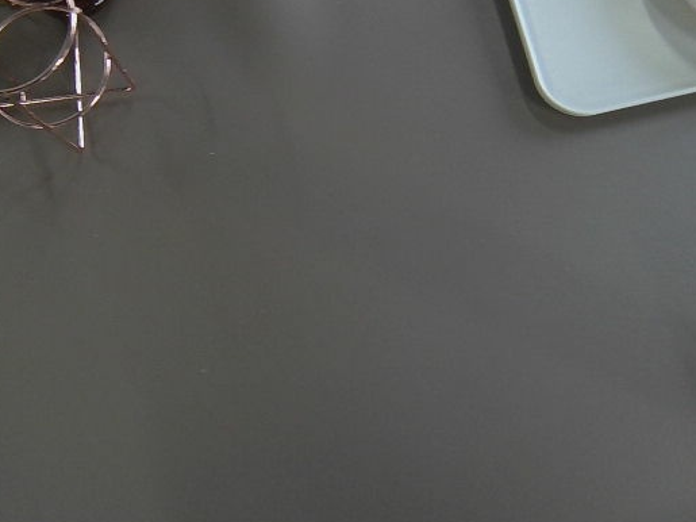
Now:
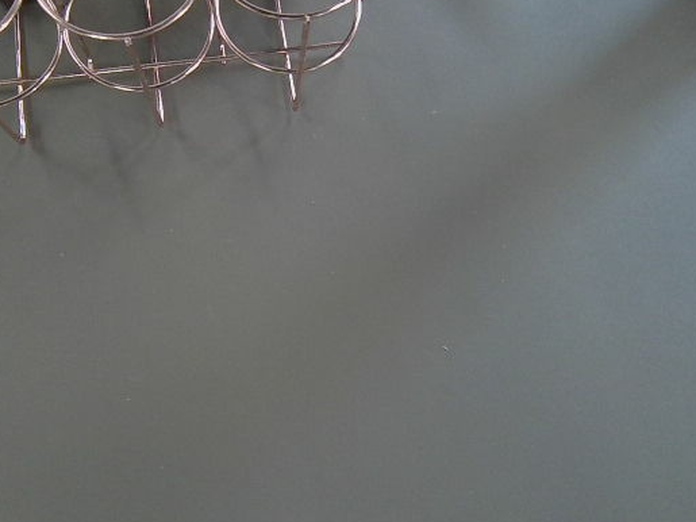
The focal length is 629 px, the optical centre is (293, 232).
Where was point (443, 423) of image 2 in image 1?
[116, 444]
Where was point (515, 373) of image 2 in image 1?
[188, 404]
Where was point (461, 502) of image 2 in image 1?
[121, 514]
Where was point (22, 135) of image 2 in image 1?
out of view
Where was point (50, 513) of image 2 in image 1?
out of view
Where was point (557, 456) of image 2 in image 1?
[214, 482]
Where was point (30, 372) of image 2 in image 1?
out of view
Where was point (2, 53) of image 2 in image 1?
out of view
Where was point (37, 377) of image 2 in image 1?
out of view
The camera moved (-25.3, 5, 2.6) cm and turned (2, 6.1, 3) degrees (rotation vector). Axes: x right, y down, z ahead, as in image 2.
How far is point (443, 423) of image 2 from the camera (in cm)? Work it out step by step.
Same point in image 1: (116, 444)
Lens distortion: small
Corrected for the turn = (116, 444) rotated by (-2, -6.1, -3) degrees = (51, 488)
Shift in x = 51 - 443 = -392 px
Pixels from centre = 51 - 293 = -242 px
Depth = (focal length · move right - pixels from centre · move ahead) / shift = (629 · (-25.3) - (-242) · 2.6) / (-392) = (-15913.7 - (-629.2)) / (-392) = -15284.5 / (-392) = 39.0 cm
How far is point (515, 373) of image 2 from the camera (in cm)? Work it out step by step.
Same point in image 1: (188, 404)
Lens distortion: small
Corrected for the turn = (188, 404) rotated by (-2, -6.1, -3) degrees = (126, 439)
Shift in x = 126 - 515 = -389 px
Pixels from centre = 126 - 293 = -167 px
Depth = (focal length · move right - pixels from centre · move ahead) / shift = (629 · (-25.3) - (-167) · 2.6) / (-389) = (-15913.7 - (-434.2)) / (-389) = -15479.5 / (-389) = 39.8 cm
